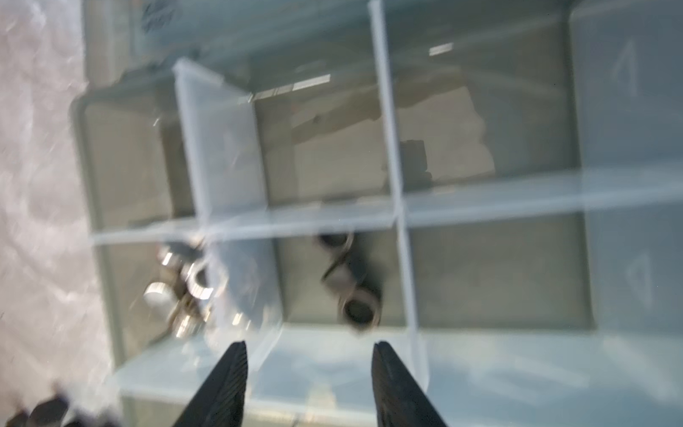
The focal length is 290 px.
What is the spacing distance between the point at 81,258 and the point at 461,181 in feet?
0.869

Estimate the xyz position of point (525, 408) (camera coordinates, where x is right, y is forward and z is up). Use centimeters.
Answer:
(5.6, 10.0, -5.6)

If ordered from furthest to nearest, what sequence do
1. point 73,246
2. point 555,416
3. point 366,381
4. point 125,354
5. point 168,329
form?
point 73,246, point 168,329, point 125,354, point 366,381, point 555,416

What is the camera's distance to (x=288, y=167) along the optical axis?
0.503 feet

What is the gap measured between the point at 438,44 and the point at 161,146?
0.542 feet

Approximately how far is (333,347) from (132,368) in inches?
4.00

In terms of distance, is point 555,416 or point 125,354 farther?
point 125,354

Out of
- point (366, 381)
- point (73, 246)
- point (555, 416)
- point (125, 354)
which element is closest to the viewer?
point (555, 416)

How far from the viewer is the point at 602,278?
0.127 m

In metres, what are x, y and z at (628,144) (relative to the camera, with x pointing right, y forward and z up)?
(0.091, 0.102, 0.021)

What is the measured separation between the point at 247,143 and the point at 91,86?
138 millimetres

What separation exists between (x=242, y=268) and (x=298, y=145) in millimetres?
66

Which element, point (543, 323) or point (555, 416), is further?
point (543, 323)

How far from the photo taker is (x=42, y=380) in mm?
229

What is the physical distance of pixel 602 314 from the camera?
13.1 cm

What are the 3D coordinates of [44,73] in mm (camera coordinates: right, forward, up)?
(-221, 183, 97)

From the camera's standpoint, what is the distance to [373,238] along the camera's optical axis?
0.151 m

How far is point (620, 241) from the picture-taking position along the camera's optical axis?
11.3 cm

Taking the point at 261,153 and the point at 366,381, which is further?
the point at 261,153

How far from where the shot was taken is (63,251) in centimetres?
20.3

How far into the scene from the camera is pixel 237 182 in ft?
0.425

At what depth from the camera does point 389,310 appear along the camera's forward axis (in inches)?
6.09

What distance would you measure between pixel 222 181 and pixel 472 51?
122 mm
